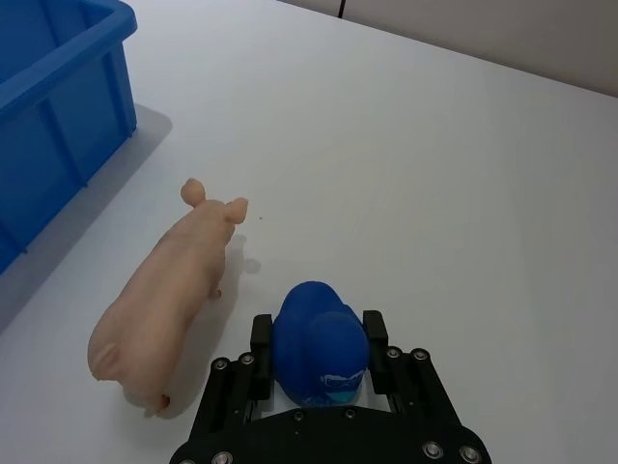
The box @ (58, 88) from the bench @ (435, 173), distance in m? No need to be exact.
0.23
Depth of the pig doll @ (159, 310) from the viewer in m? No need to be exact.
0.13
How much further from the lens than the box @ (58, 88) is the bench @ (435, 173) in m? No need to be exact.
0.10
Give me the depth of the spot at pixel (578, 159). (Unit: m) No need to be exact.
0.31
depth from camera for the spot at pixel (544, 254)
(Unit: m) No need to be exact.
0.24
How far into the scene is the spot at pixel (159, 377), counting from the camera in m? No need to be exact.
0.13
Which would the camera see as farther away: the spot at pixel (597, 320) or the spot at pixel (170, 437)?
spot at pixel (597, 320)
